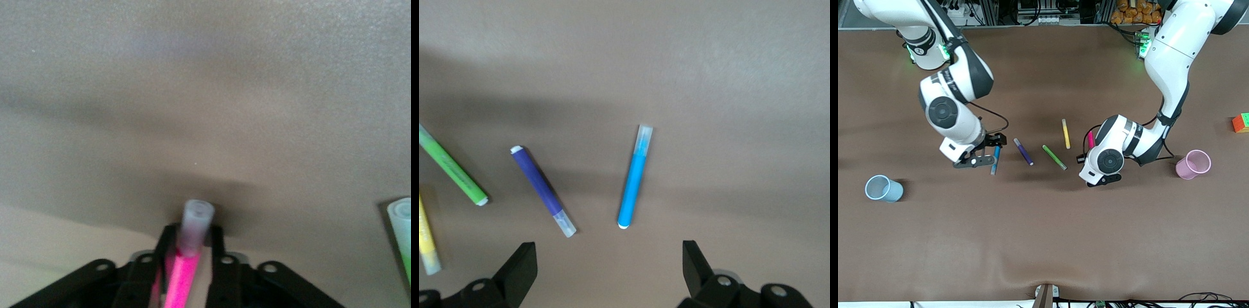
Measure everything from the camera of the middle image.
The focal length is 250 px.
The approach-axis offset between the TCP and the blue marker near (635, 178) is 0.13 meters.
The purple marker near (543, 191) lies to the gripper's left.
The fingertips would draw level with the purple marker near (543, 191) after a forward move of 0.14 meters.
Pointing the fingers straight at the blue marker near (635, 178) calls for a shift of 0.02 meters right and 0.02 meters up.
